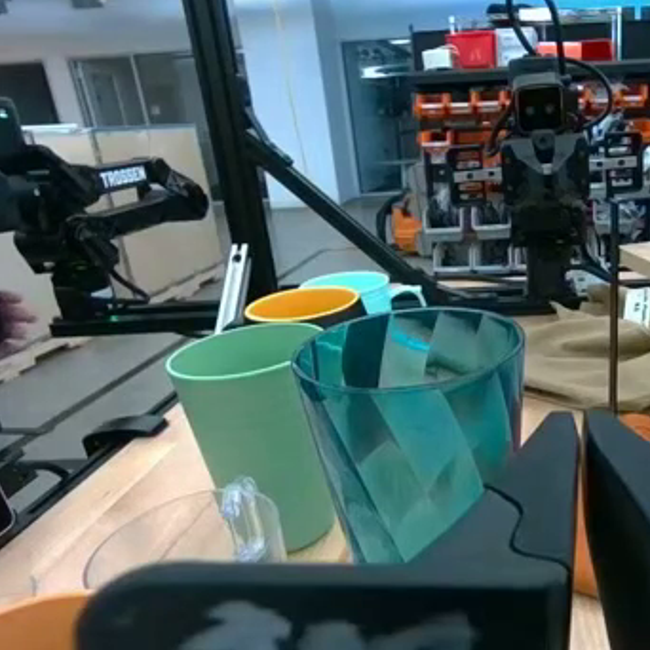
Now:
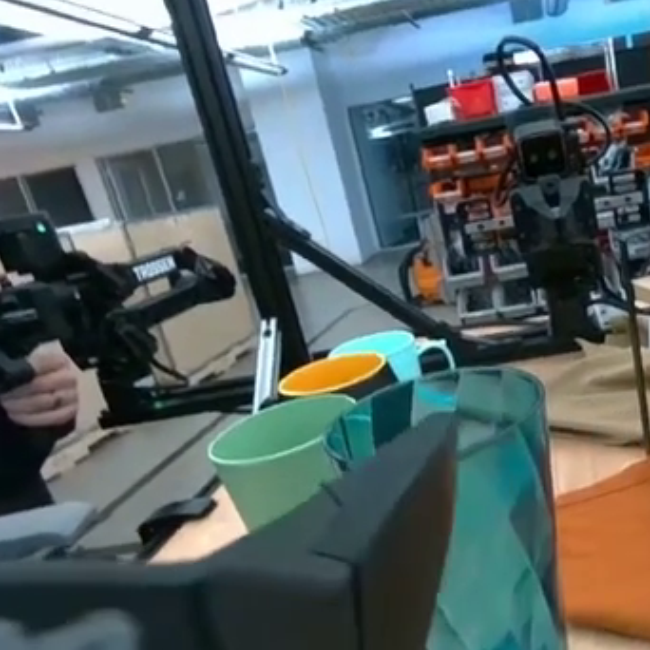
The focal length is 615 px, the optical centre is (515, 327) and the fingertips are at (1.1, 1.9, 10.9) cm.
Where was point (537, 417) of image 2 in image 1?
[514, 362]
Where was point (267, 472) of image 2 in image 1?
[227, 391]
